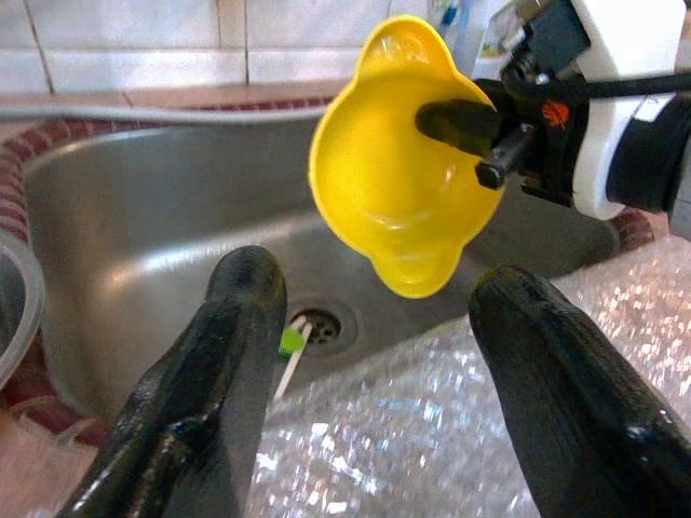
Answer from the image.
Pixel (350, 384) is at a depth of 5.8 in.
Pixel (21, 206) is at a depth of 10.3 in.
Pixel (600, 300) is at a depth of 7.7 in.
